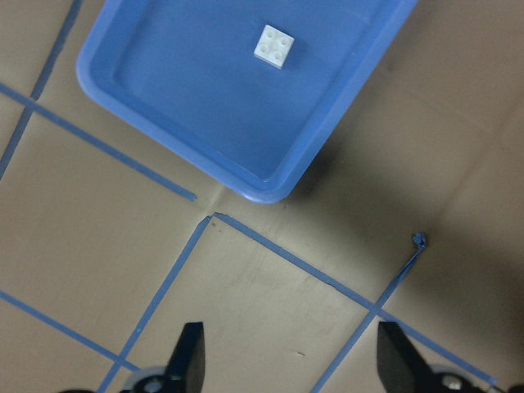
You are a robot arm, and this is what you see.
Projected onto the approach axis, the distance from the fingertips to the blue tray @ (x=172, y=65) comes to 11.3 in.
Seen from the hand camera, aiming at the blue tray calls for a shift up.
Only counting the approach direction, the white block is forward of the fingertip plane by 10.3 in.
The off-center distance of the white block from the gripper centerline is 0.1 in to the left.
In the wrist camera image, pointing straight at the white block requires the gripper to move up.
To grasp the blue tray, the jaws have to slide left.
